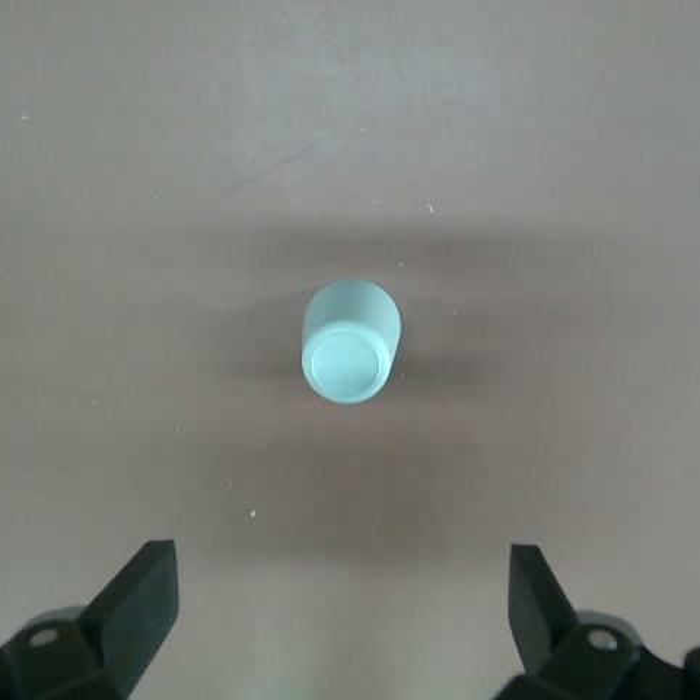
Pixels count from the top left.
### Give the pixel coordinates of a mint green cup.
347,341

